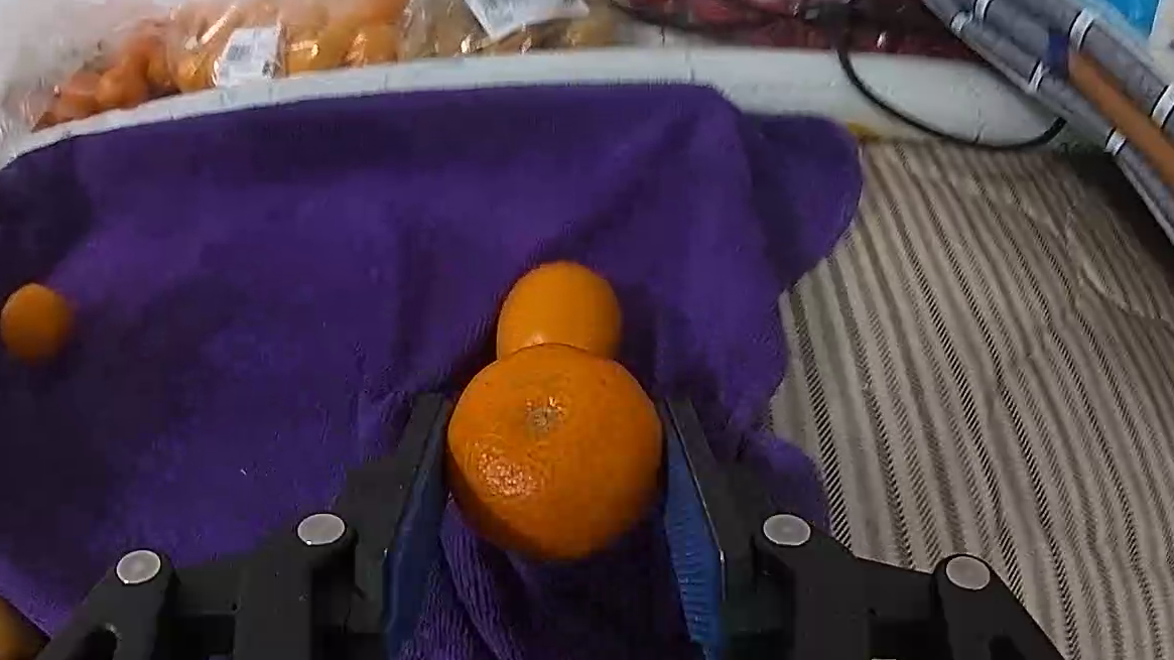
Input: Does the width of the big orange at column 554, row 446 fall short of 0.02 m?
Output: No
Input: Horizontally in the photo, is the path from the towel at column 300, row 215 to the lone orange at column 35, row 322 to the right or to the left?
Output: Left
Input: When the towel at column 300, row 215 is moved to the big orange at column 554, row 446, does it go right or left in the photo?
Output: Right
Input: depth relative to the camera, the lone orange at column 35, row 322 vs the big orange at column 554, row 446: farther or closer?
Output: Farther
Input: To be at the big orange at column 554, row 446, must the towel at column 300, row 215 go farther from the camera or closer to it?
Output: Closer
